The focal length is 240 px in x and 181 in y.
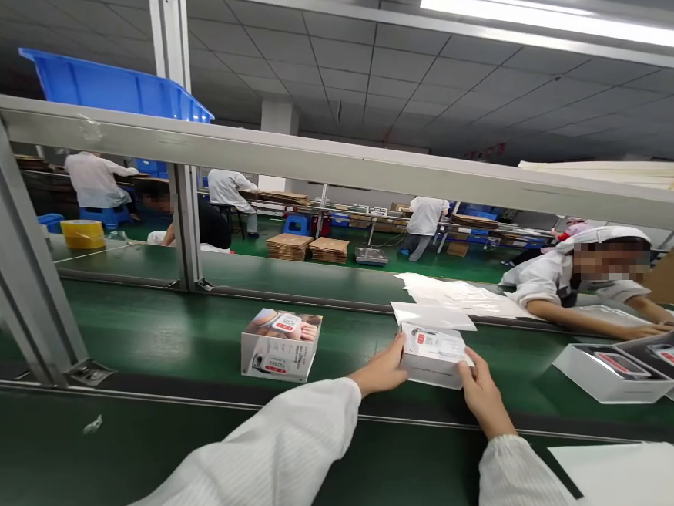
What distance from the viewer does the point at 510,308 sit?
836 millimetres

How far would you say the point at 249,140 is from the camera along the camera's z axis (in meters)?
0.25

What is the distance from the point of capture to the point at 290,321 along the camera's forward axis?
45.2cm

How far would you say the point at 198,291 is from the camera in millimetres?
746

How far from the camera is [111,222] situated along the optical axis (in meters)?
4.18

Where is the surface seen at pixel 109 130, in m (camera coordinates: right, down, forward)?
(-0.234, -0.168, 0.264)

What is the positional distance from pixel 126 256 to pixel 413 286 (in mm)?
1316

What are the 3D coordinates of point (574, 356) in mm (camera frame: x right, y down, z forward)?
(551, 319, 528)

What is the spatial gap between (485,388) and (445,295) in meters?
0.53

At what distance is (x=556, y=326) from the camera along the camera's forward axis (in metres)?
0.76

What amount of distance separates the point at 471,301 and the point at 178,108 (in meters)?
0.99

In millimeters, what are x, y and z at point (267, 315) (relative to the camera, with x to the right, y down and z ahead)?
(-130, 156, 471)

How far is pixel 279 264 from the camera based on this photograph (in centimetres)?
309.0

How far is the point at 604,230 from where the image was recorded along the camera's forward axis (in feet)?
2.71

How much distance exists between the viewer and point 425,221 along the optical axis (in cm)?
337.6
